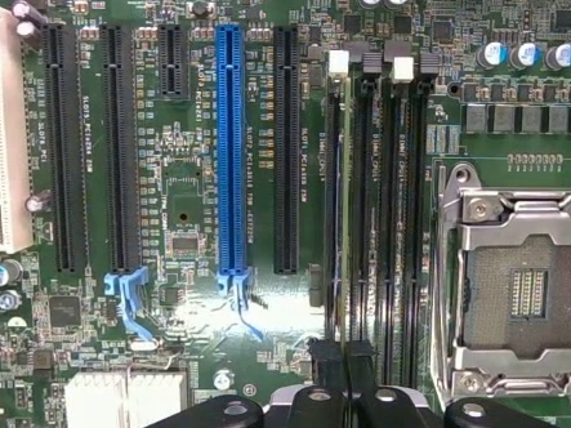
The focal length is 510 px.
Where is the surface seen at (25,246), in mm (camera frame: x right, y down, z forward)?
(-97, 12, 196)

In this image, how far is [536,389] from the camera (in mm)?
199

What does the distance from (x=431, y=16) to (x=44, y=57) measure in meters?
0.141

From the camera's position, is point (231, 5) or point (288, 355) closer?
point (231, 5)

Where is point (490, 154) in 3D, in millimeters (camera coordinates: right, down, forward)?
(79, -23, 190)

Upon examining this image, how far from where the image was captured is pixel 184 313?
0.674 ft

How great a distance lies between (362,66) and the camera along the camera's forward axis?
17.2cm

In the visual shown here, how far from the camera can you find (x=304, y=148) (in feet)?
0.634

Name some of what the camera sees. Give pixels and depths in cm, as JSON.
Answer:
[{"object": "processor socket", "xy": [538, 289], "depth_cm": 19.5}]

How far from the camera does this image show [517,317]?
197 mm

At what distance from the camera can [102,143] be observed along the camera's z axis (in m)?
0.196

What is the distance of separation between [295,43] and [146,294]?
11.3cm

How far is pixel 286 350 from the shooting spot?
20.6cm

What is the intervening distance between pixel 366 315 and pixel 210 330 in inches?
2.45

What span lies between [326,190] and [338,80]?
4.2cm

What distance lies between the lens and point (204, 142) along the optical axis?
0.194 m
